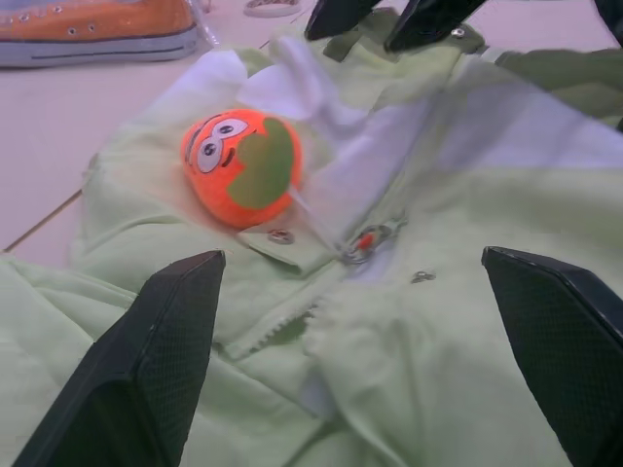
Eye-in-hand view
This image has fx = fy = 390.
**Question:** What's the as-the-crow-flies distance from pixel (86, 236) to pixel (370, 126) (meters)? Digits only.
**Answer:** 0.17

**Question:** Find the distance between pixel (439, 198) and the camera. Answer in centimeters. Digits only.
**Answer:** 19

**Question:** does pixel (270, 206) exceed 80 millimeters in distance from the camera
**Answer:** Yes.

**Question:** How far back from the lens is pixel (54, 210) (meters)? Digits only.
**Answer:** 0.22

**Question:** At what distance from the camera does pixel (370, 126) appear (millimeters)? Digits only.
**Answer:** 235

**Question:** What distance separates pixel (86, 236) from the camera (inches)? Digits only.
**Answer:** 8

